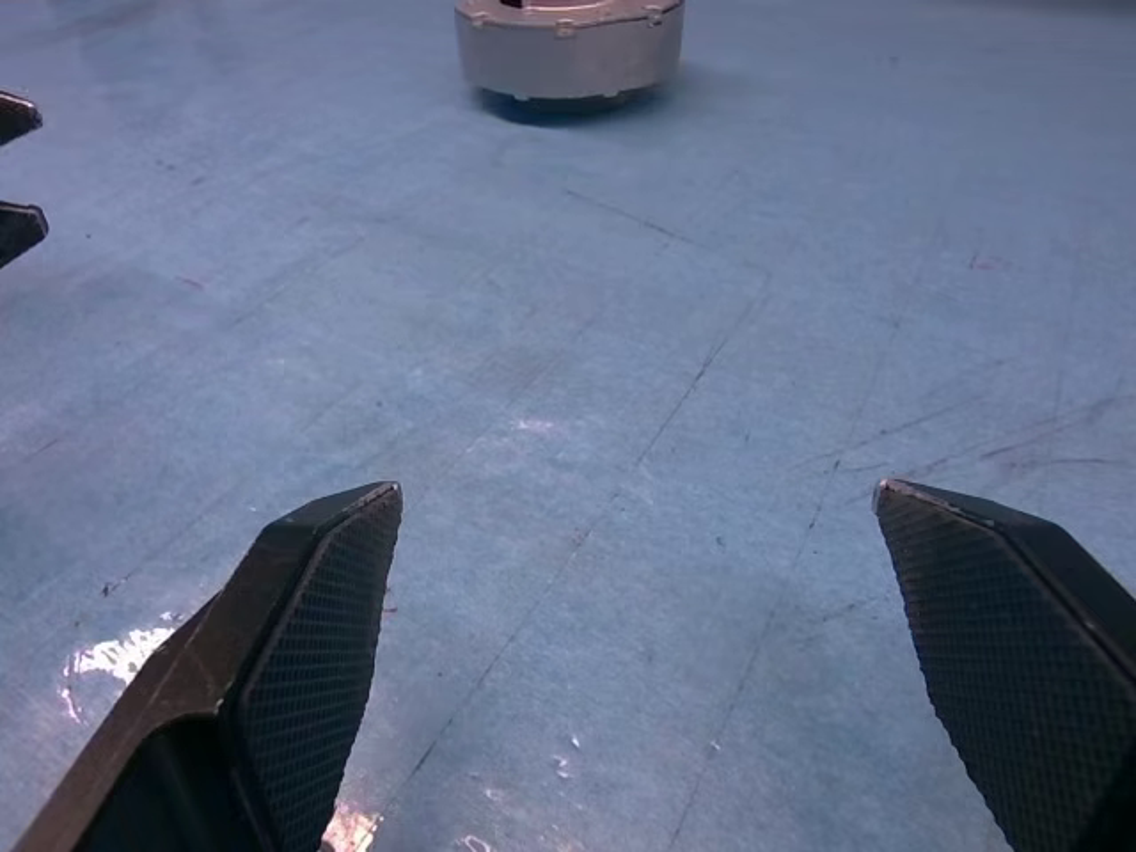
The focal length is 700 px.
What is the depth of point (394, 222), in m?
0.233
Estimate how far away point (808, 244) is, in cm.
21.7
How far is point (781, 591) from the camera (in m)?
0.131
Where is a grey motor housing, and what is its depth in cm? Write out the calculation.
Position in the image: (538, 48)
Edge pixels: (460, 49), (678, 49)
Size in pixels = 678 − 460 = 218 px
Real size ≈ 9.0 cm
Depth = focal length × real size / size in pixels = 700 × 9.0 / 218 = 28.9 cm
